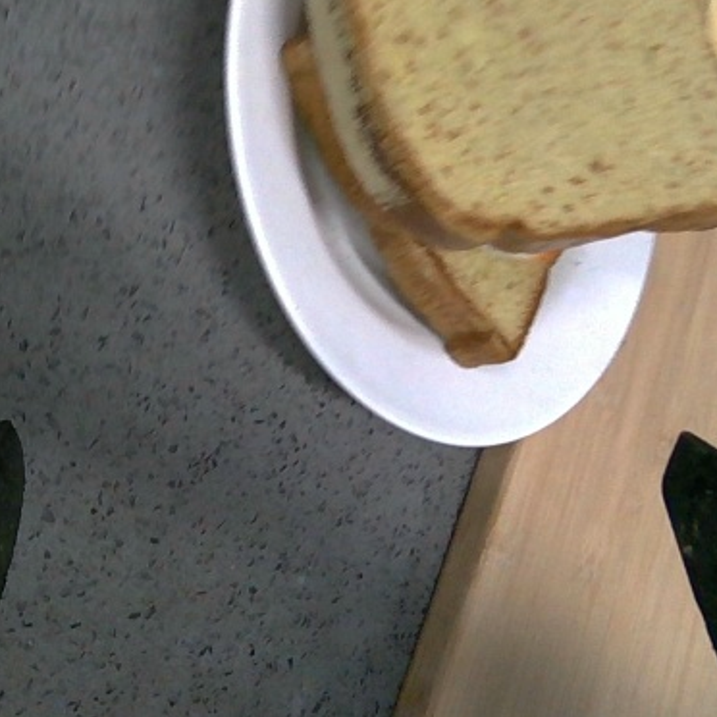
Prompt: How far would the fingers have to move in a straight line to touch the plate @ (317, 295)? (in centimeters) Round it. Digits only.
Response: 10

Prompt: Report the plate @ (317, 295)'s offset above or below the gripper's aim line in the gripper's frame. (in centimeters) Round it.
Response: 3 down

